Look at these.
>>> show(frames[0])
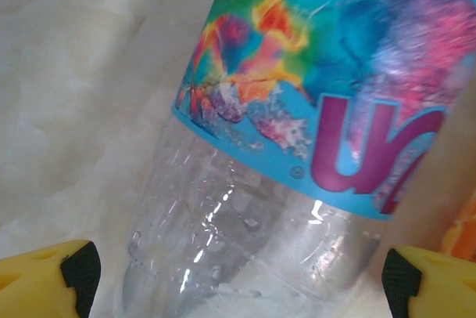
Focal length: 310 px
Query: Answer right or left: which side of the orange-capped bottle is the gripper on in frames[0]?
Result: left
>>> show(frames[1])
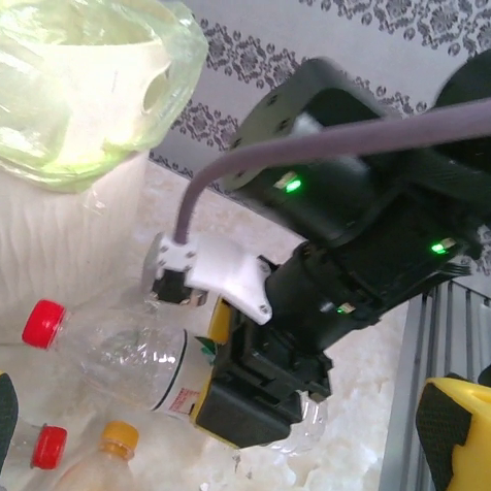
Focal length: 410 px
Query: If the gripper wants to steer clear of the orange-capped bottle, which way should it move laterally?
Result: right
